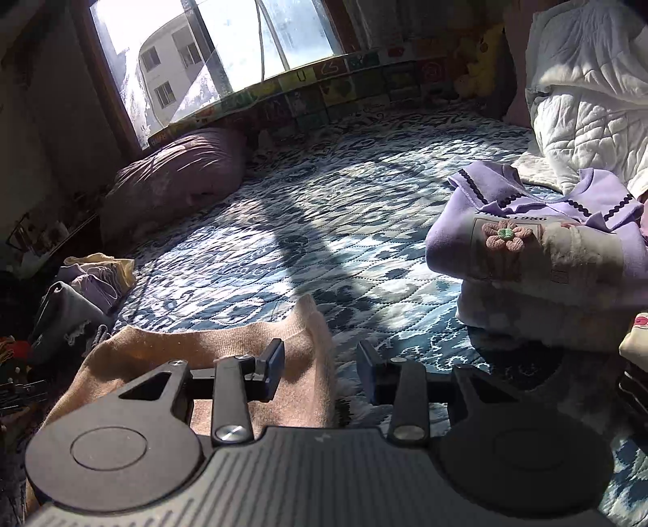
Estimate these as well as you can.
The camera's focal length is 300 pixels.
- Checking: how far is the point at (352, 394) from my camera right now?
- 10.9 inches
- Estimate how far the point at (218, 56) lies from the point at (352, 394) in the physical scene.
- 66.9 inches
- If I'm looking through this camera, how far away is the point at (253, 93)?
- 52.0 inches
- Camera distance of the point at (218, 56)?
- 48.8 inches
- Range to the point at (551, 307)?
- 8.2 inches
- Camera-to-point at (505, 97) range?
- 35.8 inches
